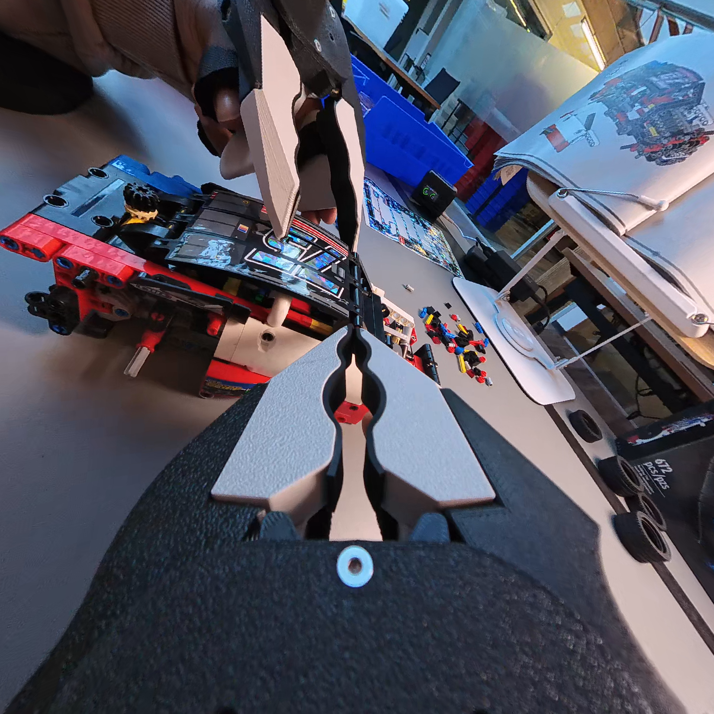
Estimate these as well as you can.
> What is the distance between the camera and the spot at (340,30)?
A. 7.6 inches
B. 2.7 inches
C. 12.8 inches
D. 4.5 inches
A
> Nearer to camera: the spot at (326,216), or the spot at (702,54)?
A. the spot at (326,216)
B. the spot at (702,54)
A
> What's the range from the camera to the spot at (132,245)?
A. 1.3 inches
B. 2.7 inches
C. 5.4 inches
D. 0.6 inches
C
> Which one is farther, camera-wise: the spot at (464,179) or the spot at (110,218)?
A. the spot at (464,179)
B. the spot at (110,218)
A
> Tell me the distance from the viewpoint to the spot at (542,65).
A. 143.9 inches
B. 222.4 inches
A
